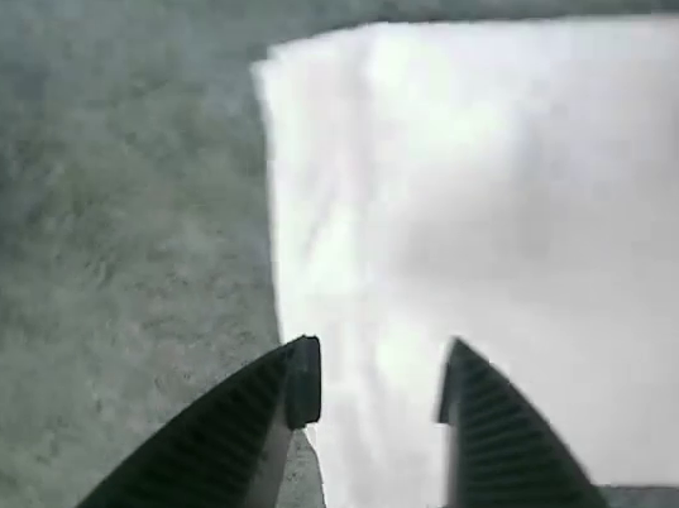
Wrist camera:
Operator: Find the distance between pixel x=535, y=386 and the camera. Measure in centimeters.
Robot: 18.7 centimeters
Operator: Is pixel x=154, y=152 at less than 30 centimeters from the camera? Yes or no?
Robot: yes
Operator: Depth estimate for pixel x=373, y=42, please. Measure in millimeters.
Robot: 154 millimeters
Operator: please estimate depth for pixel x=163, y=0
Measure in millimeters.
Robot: 153 millimeters
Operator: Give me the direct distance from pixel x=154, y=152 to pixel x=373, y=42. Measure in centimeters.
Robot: 6.9 centimeters
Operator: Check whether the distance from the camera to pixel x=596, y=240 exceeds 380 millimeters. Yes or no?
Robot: no
